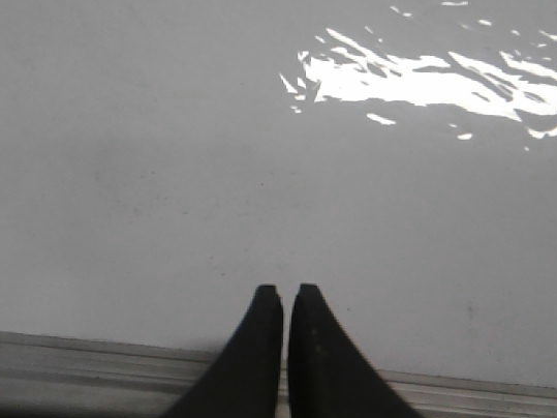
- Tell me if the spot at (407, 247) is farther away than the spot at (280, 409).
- yes
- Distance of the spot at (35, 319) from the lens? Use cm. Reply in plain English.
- 14.9 cm from the camera.
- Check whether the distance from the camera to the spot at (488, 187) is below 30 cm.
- yes
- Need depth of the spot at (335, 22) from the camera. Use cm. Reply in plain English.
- About 16.4 cm from the camera.
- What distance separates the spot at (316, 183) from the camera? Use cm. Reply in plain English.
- 15.7 cm, roughly.
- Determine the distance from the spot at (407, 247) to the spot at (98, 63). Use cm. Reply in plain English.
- Around 11.1 cm, point to point.
